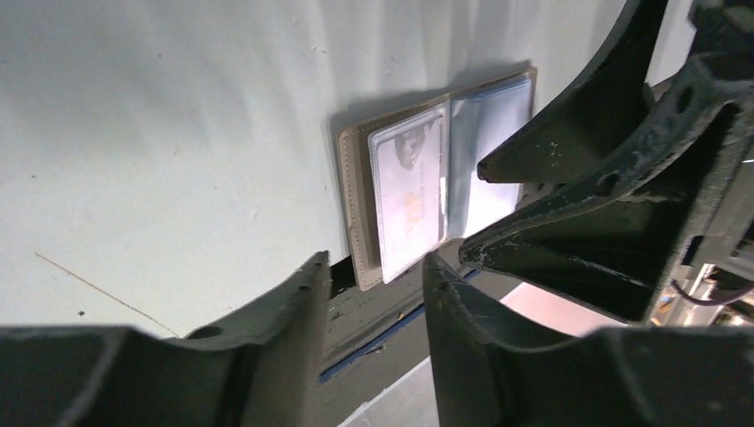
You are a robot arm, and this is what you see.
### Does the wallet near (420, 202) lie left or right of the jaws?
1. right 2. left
1. right

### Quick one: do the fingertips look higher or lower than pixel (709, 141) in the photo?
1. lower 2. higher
1. lower

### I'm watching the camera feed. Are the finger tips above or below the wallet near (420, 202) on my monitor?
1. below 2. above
1. below

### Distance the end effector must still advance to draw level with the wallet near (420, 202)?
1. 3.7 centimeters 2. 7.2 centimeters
2. 7.2 centimeters

